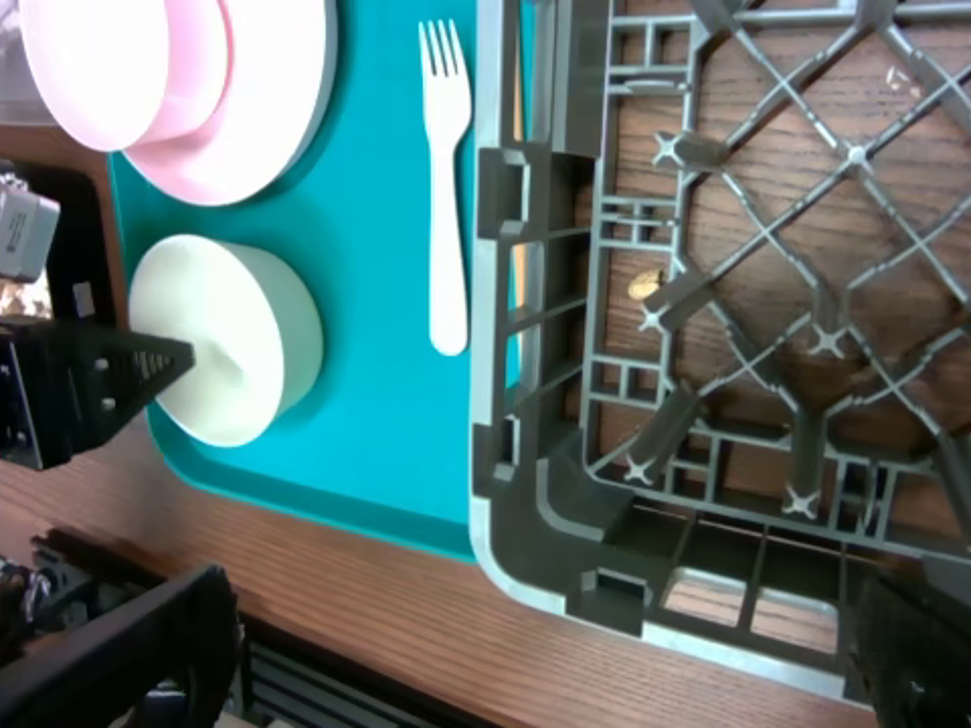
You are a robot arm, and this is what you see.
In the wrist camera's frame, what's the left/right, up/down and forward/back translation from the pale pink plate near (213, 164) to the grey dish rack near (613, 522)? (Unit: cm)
right by 22.5, then down by 18.5, then back by 9.6
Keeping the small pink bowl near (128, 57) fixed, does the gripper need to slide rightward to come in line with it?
no
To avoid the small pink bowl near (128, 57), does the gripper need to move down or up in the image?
down
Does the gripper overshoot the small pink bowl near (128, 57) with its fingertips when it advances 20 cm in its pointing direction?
no
